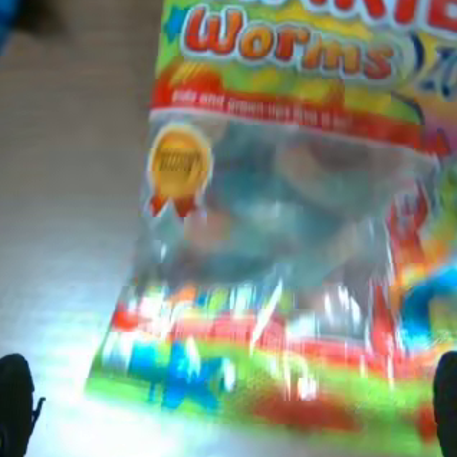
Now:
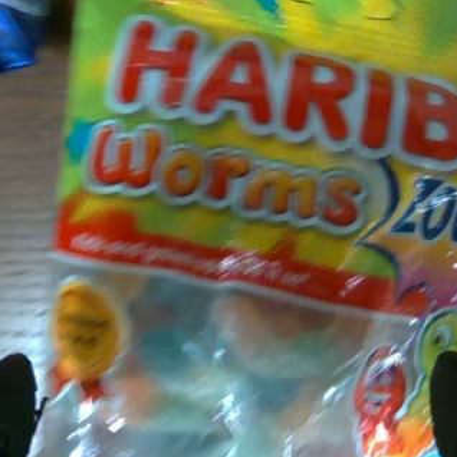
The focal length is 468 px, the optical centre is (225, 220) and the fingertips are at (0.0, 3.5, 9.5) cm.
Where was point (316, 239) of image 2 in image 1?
[359, 91]
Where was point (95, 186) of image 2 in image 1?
[190, 52]
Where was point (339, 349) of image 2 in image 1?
[376, 182]
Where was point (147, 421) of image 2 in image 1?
[223, 240]
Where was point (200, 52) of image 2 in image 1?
out of view
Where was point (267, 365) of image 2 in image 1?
[319, 193]
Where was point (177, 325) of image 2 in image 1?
[250, 162]
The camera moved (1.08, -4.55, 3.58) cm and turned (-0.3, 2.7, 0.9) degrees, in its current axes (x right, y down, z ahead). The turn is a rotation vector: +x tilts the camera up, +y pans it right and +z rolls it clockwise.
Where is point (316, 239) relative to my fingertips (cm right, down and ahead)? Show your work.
Same point in image 1: (359, 91)
Lens distortion: small
Without the rotation = (359, 91) rotated by (0.3, -2.7, -0.9) degrees = (334, 88)
Disparity in y = 88 - 239 = -151 px
Pixels from centre = 88 - 220 = -132 px
Depth = (focal length * move down - pixels from centre * move ahead) / disparity = (468 * (-4.55) - (-132) * 3.58) / (-151) = (-2129.4 - (-472.56)) / (-151) = -1656.84 / (-151) = 11.0 cm
Right of the camera = (x - centre x) * depth / focal length = (316 - 225) * 11.0 / 468 = 2.1 cm
Down from the camera = (y - centre y) * depth / focal length = (239 - 220) * 11.0 / 468 = 0.4 cm
Offset = (right, down, depth) - fingertips = (2.1, 0.4, 11.0) - (0.0, 3.5, 9.5) = (2.1, -3.1, 1.5) cm
Between the fingers? no
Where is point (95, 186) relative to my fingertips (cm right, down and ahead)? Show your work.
Same point in image 1: (190, 52)
Lens distortion: small
Without the rotation = (190, 52) rotated by (0.3, -2.7, -0.9) degrees = (165, 49)
Disparity in y = 49 - 186 = -137 px
Pixels from centre = 49 - 220 = -171 px
Depth = (focal length * move down - pixels from centre * move ahead) / disparity = (468 * (-4.55) - (-171) * 3.58) / (-137) = (-2129.4 - (-612.18)) / (-137) = -1517.22 / (-137) = 11.1 cm
Right of the camera = (x - centre x) * depth / focal length = (95 - 225) * 11.1 / 468 = -3.1 cm
Down from the camera = (y - centre y) * depth / focal length = (186 - 220) * 11.1 / 468 = -0.8 cm
Offset = (right, down, depth) - fingertips = (-3.1, -0.8, 11.1) - (0.0, 3.5, 9.5) = (-3.1, -4.3, 1.6) cm
Between the fingers? no
